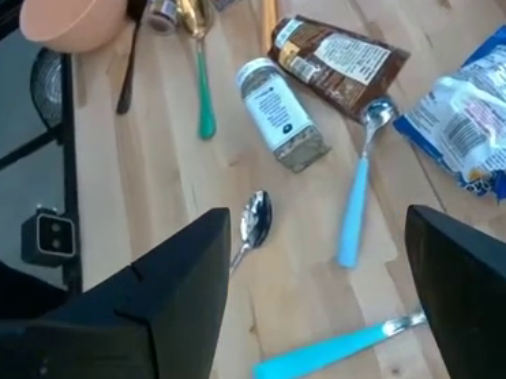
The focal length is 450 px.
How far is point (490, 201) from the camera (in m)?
0.330
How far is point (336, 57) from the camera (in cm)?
42.1
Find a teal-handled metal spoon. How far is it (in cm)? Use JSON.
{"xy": [195, 12], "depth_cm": 51.8}
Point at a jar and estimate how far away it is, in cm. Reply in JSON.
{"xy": [292, 137], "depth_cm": 37.4}
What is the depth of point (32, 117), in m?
2.098
